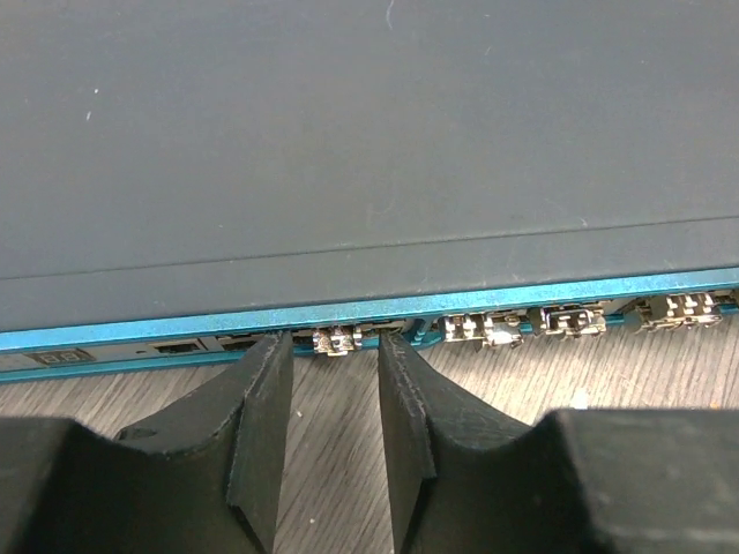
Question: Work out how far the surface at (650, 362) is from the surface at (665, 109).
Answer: 8.8 centimeters

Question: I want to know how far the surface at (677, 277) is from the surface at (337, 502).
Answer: 12.1 centimeters

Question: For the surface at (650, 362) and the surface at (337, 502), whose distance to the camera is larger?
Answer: the surface at (650, 362)

